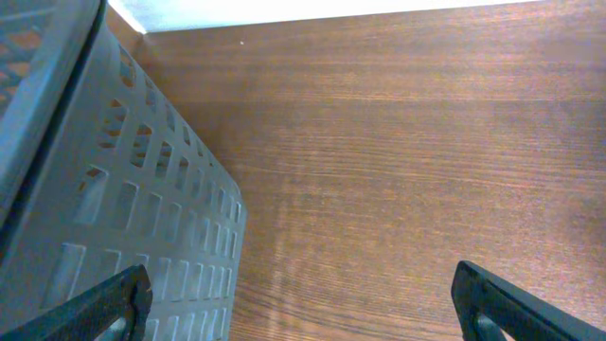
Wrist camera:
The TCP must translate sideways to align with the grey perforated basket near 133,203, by 92 millimeters to the left.
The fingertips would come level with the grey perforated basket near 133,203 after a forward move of 71 millimeters.
